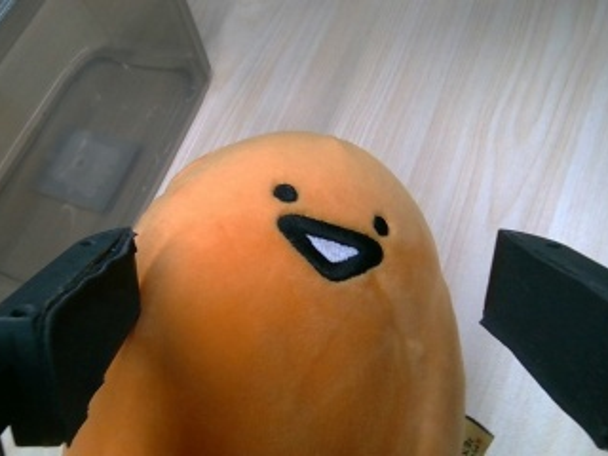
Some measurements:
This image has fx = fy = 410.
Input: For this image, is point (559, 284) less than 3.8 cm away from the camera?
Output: Nope
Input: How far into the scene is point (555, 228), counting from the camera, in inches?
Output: 7.6 in
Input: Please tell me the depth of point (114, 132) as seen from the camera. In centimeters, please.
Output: 26.8 cm
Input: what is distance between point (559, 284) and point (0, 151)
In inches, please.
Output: 13.1 in
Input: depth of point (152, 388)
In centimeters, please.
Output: 8.6 cm
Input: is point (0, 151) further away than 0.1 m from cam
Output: Yep
